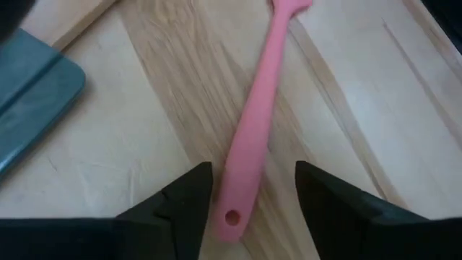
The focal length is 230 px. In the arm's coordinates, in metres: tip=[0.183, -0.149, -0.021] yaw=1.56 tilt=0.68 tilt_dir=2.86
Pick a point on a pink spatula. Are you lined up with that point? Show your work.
Pink spatula: pixel (254, 130)
Where the gripper would land if lowered vertically: (254, 173)
Gap right in the image ≈ -0.003 m
Gap up in the image ≈ 0.016 m
Image right, in the arm's axes = (cos(yaw), sin(yaw)) = (cos(1.56), sin(1.56)) = (0.011, 1.000)
Image up, in the arm's axes = (-sin(yaw), cos(yaw)) = (-1.000, 0.011)
Move = gap right × image right + gap up × image up = -0.003 × (0.011, 1.000) + 0.016 × (-1.000, 0.011) = (-0.016, -0.003) m
Target = tip + move = (0.183, -0.149) + (-0.016, -0.003) = (0.167, -0.152) m
Distance to move = √((-0.016)² + (-0.003)²) = 0.016 m
Lined up (within 0.02 m)? 0.016 < 0.02, so yes
